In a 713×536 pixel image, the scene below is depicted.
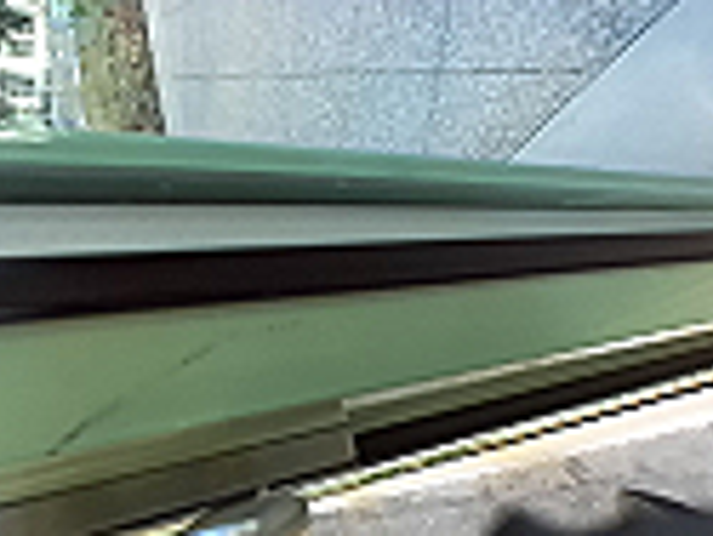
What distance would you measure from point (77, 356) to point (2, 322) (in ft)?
0.08

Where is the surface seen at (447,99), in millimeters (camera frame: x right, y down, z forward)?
(238, -440, 1337)

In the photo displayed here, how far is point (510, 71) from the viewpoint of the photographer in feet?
3.84

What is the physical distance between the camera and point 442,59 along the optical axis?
131.6 cm

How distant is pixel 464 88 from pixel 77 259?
49.98 inches

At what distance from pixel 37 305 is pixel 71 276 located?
0.01m

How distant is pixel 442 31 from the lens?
1291 mm

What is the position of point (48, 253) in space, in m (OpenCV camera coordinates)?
(-0.090, -0.004, 0.153)

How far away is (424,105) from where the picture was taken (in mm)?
1396

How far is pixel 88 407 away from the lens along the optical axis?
0.569ft

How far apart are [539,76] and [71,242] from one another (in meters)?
1.16

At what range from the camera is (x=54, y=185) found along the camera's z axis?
6.41 inches

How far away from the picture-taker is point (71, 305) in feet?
0.50

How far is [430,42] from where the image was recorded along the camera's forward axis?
1.32m

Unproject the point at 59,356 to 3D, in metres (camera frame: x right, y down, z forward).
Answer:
(-0.091, 0.027, 0.161)

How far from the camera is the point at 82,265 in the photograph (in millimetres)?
156

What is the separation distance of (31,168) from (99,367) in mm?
66
